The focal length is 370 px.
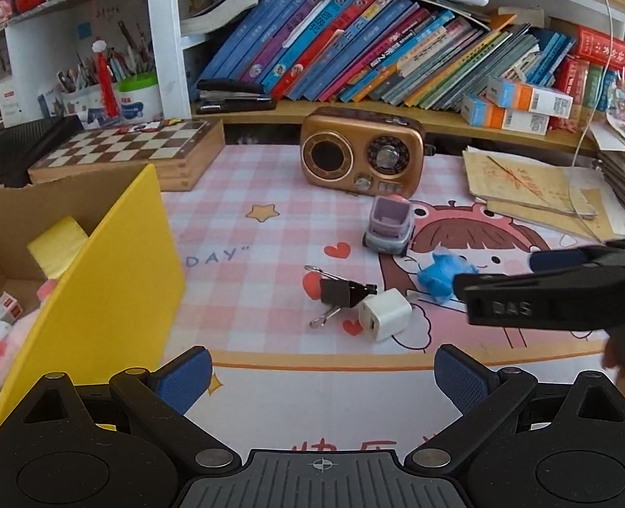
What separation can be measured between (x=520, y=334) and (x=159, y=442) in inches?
10.88

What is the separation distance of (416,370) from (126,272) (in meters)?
0.198

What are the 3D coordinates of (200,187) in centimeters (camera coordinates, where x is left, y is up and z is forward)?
(13.7, 8.1, 43.4)

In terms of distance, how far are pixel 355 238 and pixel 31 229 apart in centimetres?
30.6

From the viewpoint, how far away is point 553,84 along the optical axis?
49.5 centimetres

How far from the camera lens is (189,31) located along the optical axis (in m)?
0.462

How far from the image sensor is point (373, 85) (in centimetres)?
54.8

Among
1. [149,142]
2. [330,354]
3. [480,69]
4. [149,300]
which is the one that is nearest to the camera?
[149,300]

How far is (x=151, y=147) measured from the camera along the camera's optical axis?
434 mm

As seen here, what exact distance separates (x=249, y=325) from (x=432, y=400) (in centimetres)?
14.3

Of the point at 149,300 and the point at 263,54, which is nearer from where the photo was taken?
the point at 149,300

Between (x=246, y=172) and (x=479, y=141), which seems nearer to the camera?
(x=246, y=172)

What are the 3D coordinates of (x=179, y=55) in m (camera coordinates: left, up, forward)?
(0.194, 0.288, 0.459)

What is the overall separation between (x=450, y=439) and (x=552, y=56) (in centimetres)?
66.5

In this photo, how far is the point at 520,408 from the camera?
73 mm

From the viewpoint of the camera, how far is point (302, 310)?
0.284 metres

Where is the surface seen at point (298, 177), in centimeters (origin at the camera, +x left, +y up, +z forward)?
(1.7, 9.4, 44.9)

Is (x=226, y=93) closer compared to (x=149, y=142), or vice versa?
(x=149, y=142)

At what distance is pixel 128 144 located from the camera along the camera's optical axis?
0.448 m

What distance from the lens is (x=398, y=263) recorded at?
0.325 m

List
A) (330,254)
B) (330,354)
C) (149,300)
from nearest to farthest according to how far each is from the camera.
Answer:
(149,300)
(330,354)
(330,254)

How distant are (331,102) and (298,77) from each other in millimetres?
68

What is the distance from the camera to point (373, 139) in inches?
14.53
